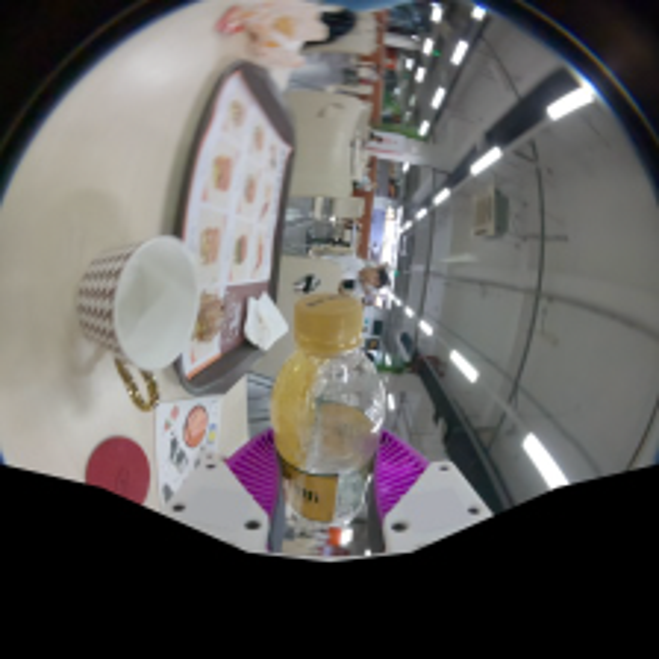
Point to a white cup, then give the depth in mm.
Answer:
(142,301), 118 mm

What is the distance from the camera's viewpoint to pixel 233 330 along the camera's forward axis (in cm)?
34.9

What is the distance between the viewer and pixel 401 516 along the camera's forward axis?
6.3 cm

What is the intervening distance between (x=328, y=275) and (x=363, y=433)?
0.59 metres

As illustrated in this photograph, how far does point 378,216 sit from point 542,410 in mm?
6439

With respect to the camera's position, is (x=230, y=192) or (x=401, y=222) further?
(x=401, y=222)

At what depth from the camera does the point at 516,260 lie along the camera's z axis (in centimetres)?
318.5

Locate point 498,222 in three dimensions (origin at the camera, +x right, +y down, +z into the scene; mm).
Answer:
(2878, -1821, 3427)

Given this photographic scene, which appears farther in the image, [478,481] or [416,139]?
[416,139]

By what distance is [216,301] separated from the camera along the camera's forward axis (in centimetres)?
28.4

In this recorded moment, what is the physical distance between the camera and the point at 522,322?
10.027 feet

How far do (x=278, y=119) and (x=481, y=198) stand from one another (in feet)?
16.25

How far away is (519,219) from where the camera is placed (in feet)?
9.78

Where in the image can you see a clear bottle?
(328, 407)

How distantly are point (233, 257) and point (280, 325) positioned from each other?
178 mm

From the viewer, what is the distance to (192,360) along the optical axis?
25.2cm

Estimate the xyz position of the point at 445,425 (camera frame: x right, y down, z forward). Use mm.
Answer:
(2179, 1846, 4299)

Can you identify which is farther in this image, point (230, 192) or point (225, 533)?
point (230, 192)

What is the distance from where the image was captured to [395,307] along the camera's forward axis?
305.10 inches
